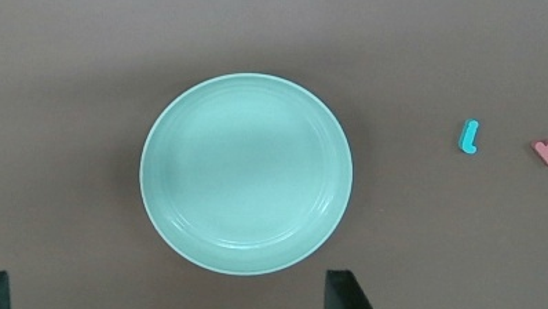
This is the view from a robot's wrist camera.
The distance between the lens and the green plate at x=245, y=164 is 20.3 in.
Width-wise, the green plate at x=245, y=164 comes in at 7.7 in.
